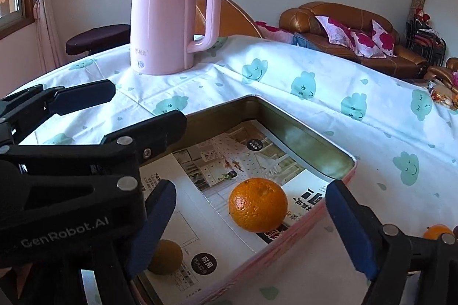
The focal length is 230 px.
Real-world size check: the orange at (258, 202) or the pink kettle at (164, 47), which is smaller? orange
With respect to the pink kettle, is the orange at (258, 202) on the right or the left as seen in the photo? right
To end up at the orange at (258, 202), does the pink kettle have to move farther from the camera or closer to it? closer
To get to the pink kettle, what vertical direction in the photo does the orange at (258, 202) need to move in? up
